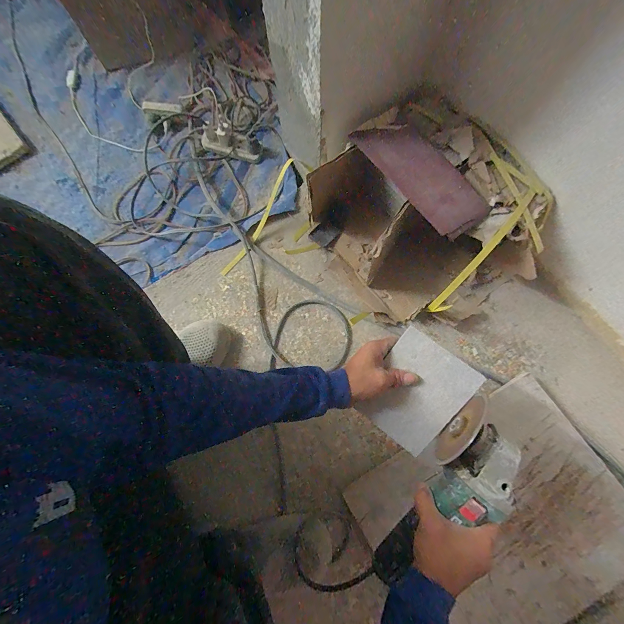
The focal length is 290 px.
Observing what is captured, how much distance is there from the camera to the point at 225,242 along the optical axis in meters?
0.663

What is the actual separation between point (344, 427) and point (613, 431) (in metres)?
0.515

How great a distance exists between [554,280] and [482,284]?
0.136 meters

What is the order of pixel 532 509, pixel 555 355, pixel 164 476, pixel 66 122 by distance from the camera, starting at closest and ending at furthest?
1. pixel 164 476
2. pixel 532 509
3. pixel 555 355
4. pixel 66 122

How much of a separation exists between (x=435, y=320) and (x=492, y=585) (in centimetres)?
45.0

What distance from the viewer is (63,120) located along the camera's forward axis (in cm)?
83.6

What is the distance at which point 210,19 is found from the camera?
747mm

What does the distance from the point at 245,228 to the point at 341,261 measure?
23.2 cm

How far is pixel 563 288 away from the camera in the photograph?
58.9 cm

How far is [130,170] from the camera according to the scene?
795mm

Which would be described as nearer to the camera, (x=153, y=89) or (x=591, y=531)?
(x=591, y=531)

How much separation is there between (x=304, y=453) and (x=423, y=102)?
0.678m

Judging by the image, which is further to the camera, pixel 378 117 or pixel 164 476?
pixel 378 117

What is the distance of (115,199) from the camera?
77.4 centimetres

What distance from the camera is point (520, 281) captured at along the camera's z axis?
0.623 meters

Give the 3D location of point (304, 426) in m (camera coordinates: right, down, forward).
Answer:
(-0.015, 0.224, 0.566)

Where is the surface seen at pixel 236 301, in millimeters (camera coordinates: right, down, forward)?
(-165, -23, 633)

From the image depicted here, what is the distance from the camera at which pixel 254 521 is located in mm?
492

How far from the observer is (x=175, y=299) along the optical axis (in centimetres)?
63.6

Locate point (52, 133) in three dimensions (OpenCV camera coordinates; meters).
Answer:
(-0.748, -0.515, 0.830)

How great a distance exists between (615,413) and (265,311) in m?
0.722

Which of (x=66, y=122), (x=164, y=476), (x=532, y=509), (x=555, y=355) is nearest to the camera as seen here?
(x=164, y=476)

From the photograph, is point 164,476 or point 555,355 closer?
point 164,476
